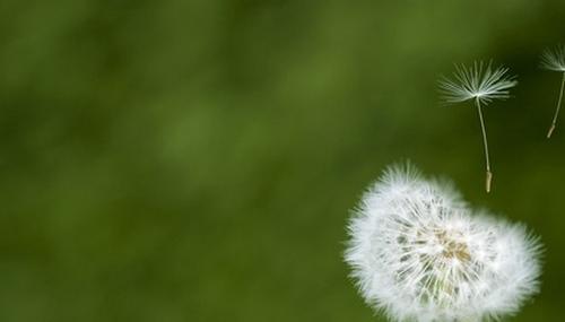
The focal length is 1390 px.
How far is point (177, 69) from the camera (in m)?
0.26
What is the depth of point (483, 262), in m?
0.21
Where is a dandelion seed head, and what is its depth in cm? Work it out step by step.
Position in the image: (436, 253)
Edges: (350, 222), (536, 289)
Span in pixels = √((536 - 350)² + (289 - 222)²) = 198 px
True span ≈ 3.0 cm
Depth = focal length × true span / span in pixels = 1390 × 3.0 / 198 = 21.1 cm
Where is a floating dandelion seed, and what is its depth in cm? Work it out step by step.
Position in the image: (478, 92)
Edges: (475, 62), (489, 191)
Span in pixels = √((489 - 475)² + (191 - 62)²) = 130 px
True span ≈ 2.3 cm
Depth = focal length × true span / span in pixels = 1390 × 2.3 / 130 = 24.6 cm
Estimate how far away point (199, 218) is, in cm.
25.8
